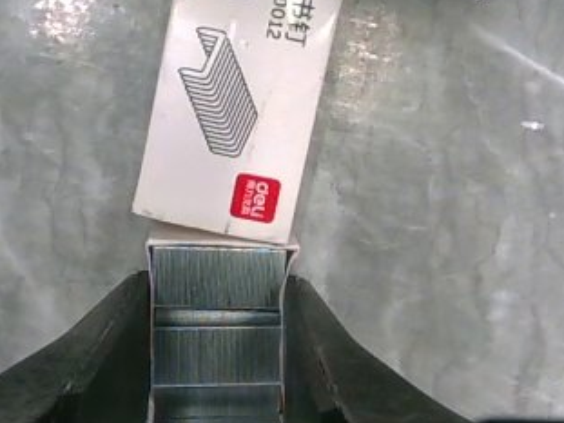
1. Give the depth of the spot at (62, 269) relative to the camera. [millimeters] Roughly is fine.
The camera is 151 mm from the spot at (62, 269).
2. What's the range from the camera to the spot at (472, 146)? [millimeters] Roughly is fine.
It's 154 mm away.
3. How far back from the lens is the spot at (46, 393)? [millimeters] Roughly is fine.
Approximately 86 mm.
